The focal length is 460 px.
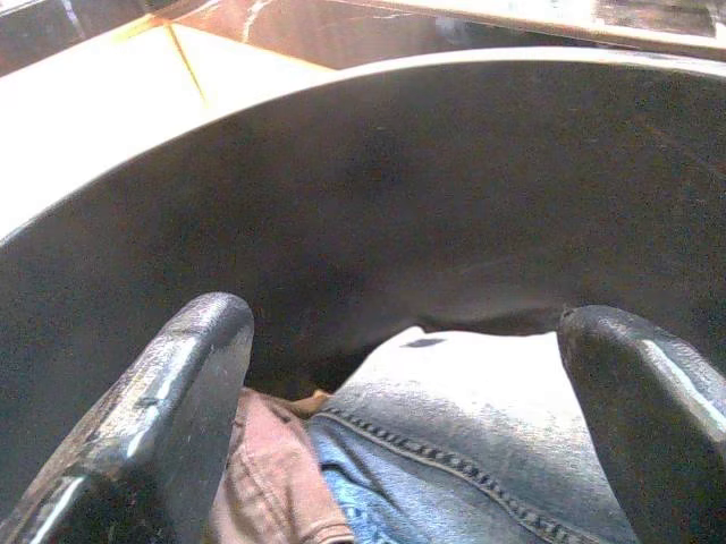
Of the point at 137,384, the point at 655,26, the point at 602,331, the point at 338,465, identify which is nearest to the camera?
the point at 137,384

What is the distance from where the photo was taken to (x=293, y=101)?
20.9 cm

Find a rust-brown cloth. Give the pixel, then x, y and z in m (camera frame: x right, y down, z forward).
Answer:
[267, 476], at (-0.052, 0.107, 0.240)

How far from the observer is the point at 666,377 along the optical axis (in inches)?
2.65

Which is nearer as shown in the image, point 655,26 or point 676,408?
point 676,408

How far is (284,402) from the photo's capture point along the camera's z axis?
0.939 feet

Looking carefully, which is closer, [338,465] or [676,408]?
[676,408]

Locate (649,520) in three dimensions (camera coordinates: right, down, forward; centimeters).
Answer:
(4.5, 4.0, 7.3)

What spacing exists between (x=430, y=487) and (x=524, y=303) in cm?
12.5

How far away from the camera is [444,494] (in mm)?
246

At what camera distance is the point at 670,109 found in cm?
17.6

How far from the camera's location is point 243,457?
0.811ft

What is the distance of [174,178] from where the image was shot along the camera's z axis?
206mm

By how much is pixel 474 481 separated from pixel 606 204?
0.525ft

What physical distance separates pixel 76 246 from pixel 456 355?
22.5 cm

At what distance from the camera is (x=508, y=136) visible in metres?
0.219

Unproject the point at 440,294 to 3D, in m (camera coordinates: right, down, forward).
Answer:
(0.050, 0.015, 0.312)

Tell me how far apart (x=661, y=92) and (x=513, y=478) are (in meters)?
0.198
